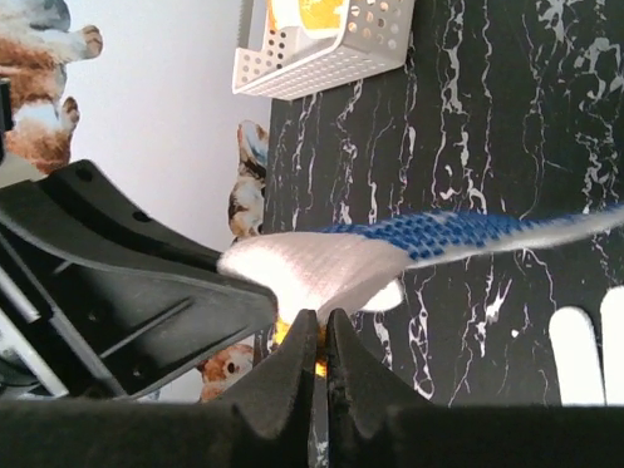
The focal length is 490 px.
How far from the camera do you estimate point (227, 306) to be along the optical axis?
19.1cm

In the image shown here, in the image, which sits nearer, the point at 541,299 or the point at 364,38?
the point at 541,299

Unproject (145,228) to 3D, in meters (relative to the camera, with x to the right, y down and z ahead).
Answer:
(-0.072, -0.002, 0.216)

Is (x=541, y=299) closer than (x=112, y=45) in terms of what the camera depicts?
Yes

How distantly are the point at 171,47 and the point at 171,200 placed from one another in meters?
0.232

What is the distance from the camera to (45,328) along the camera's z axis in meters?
0.207

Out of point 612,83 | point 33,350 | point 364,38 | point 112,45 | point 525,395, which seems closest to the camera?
point 33,350

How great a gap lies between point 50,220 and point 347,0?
1.104 ft

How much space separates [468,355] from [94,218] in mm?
291

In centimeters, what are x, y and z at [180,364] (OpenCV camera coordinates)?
(-5.4, 5.4, 20.3)

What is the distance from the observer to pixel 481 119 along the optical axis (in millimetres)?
395

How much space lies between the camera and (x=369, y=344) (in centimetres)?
49.6

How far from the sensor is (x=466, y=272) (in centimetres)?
39.1

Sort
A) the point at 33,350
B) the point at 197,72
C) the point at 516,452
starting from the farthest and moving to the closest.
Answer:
the point at 197,72
the point at 33,350
the point at 516,452

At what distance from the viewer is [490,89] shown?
1.276 ft

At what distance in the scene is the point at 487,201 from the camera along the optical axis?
0.379 meters

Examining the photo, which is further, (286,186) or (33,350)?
(286,186)

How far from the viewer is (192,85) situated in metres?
0.783

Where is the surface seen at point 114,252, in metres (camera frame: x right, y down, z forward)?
(-0.077, 0.008, 0.196)

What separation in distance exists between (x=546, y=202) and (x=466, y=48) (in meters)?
0.163

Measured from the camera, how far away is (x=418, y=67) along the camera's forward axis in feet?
1.548

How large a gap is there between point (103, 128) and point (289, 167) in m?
0.272

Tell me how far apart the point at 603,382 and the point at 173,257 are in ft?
0.853
